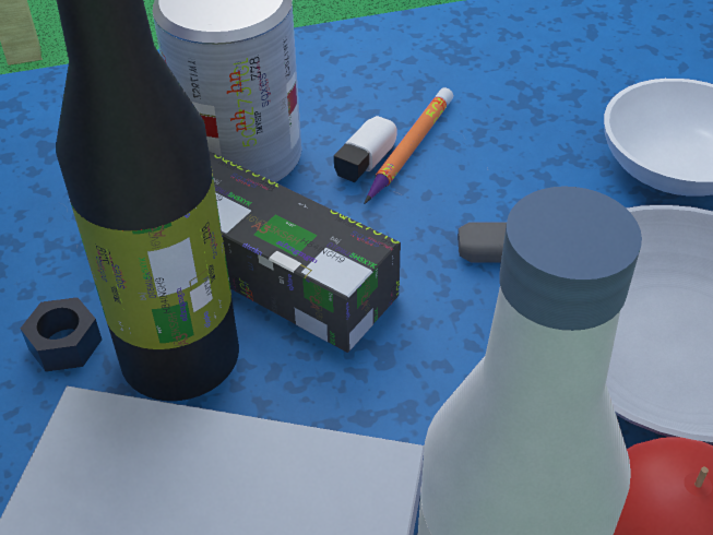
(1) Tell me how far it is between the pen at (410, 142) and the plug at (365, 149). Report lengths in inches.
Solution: Around 1.3 inches.
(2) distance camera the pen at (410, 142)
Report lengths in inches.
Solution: Around 23.3 inches.
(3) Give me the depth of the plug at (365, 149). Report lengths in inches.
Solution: Around 22.6 inches.
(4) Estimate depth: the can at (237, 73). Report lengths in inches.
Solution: Around 20.1 inches.
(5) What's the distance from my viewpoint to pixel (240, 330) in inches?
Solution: Around 19.8 inches.
